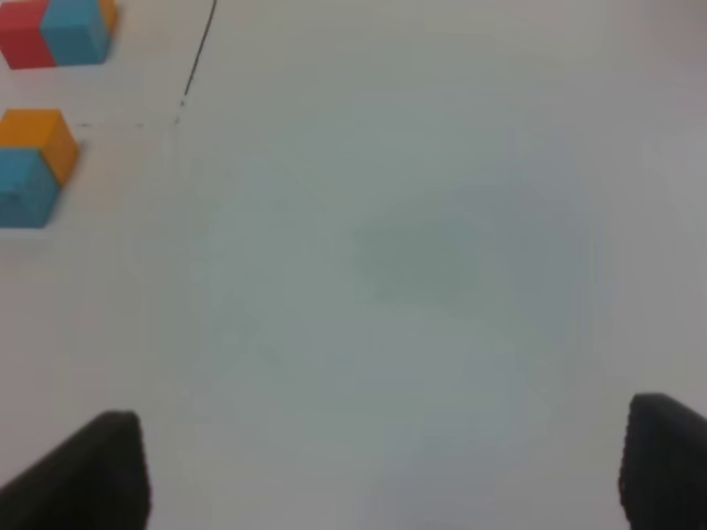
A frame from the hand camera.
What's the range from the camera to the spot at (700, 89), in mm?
Approximately 470 mm
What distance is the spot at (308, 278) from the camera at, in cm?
Approximately 37.9 cm
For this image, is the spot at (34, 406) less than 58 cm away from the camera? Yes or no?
Yes
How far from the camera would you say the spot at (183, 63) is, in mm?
Approximately 507 mm
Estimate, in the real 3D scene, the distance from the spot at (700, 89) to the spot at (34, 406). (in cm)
Approximately 46.7 cm
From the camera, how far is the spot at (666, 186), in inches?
Approximately 16.3 in
